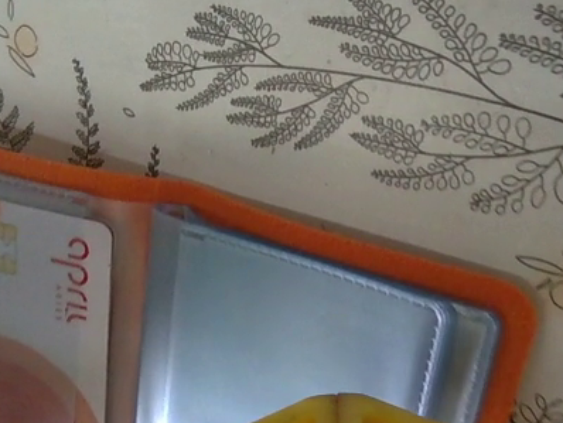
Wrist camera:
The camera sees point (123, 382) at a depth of 0.124 metres.
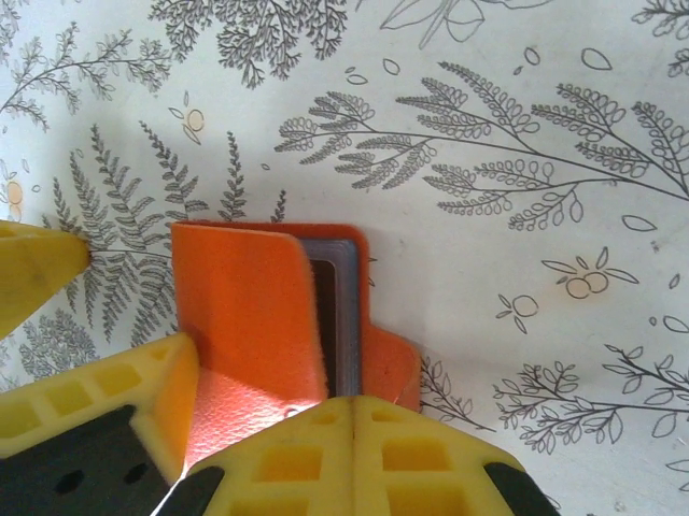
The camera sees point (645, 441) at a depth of 0.097 metres.
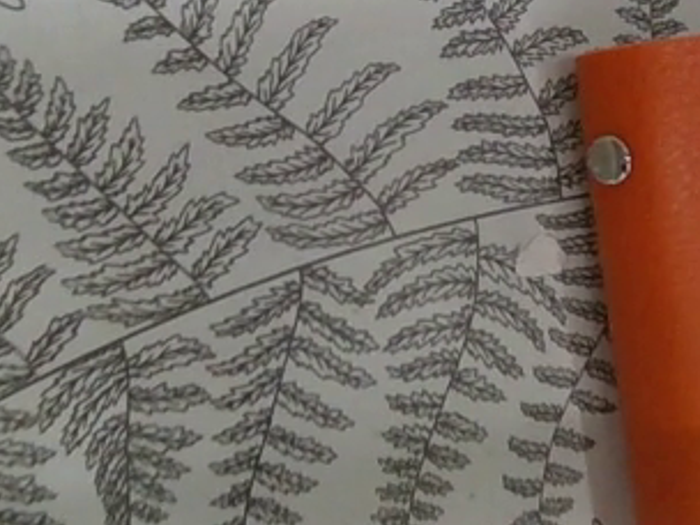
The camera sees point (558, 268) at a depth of 0.123 metres.
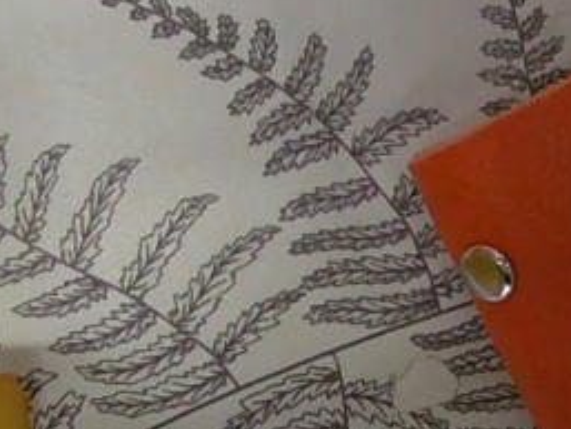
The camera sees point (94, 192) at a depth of 0.103 metres.
